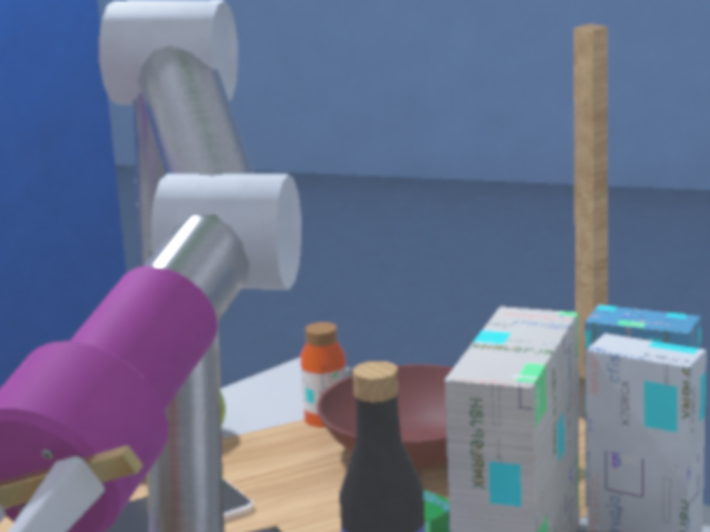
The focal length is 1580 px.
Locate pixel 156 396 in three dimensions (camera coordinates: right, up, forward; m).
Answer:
(-0.087, -0.057, 0.702)

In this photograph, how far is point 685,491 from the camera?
123.9 centimetres

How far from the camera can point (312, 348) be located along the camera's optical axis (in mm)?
1527

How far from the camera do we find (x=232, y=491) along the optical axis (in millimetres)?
1410

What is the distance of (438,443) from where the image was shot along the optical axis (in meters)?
1.391

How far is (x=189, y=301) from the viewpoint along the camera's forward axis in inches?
29.63

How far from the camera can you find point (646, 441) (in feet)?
4.080

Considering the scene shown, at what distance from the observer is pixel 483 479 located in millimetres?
1176

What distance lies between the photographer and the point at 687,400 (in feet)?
3.978

